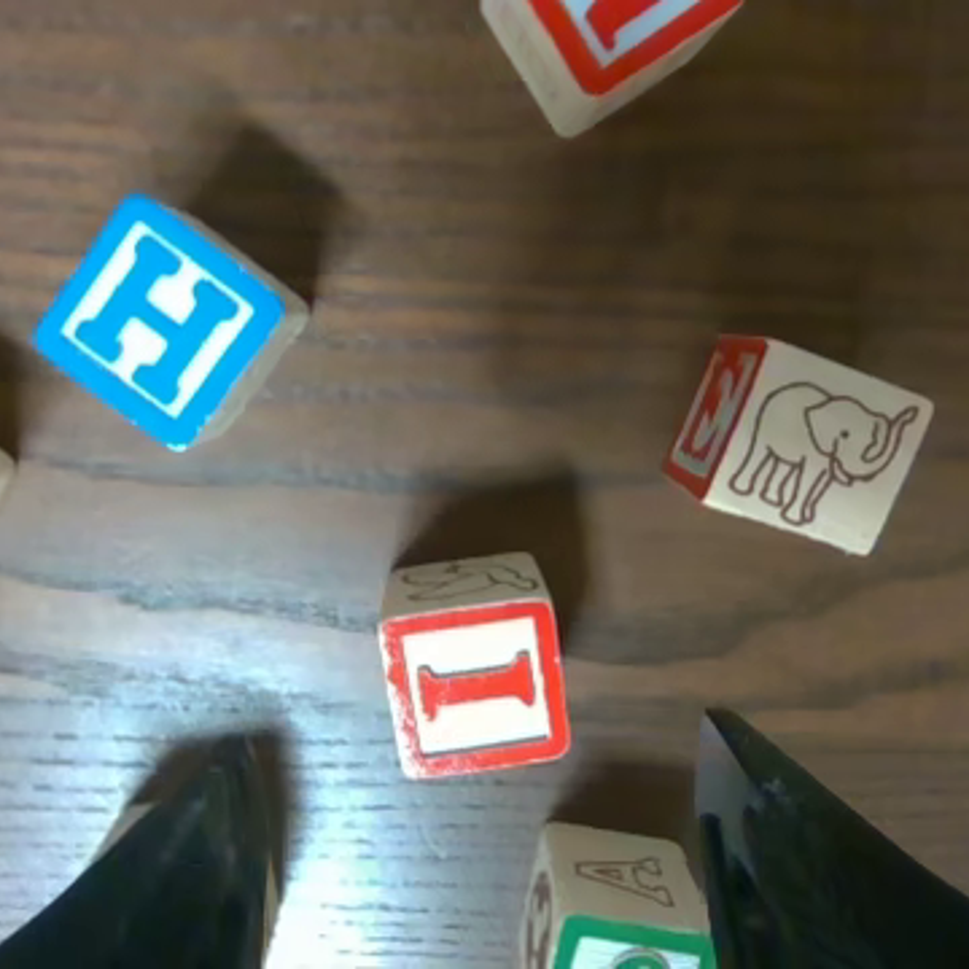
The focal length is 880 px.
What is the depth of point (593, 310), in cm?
16.9
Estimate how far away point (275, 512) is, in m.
0.17
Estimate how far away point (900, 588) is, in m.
0.18
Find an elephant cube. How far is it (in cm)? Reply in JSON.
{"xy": [803, 442], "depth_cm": 14.3}
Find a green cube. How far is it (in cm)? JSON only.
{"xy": [620, 903], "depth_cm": 16.3}
